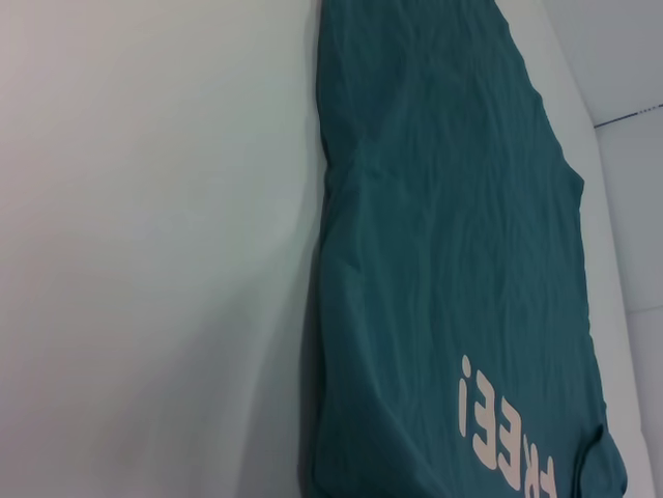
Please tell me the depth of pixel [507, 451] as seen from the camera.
39.3 centimeters

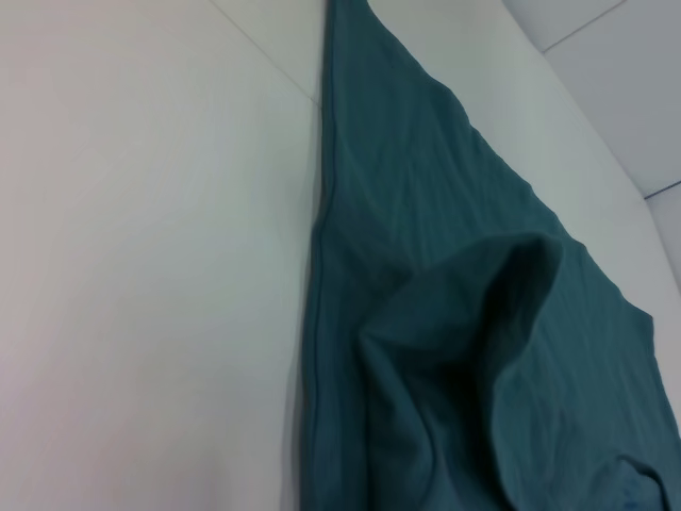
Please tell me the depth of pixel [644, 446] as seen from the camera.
53.4 centimeters

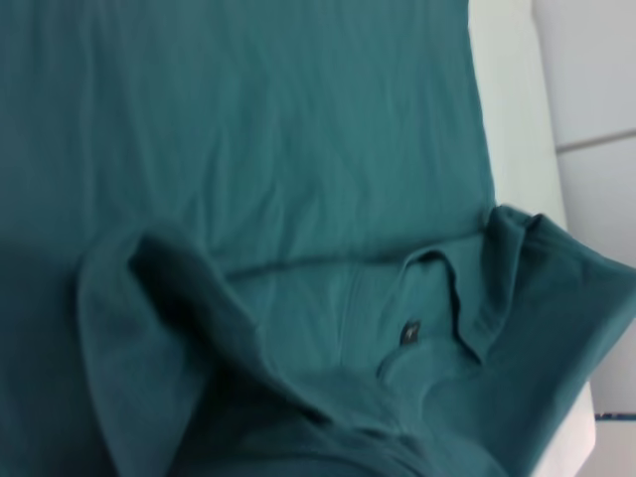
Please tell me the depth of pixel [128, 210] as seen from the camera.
23.6 centimeters

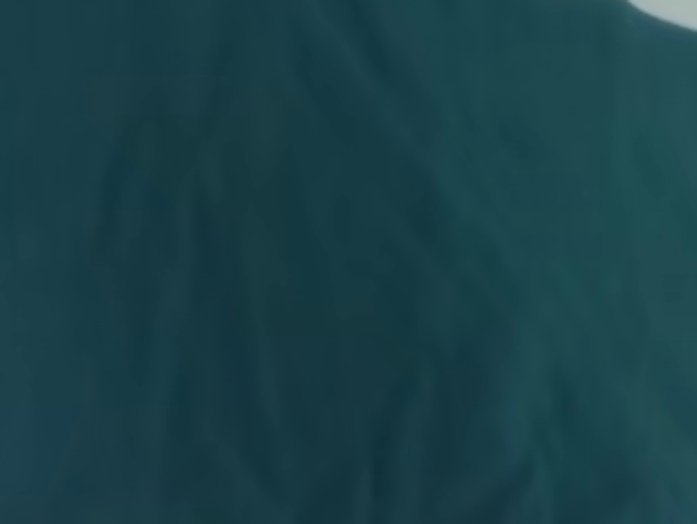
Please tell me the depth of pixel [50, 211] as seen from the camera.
32.0 centimeters

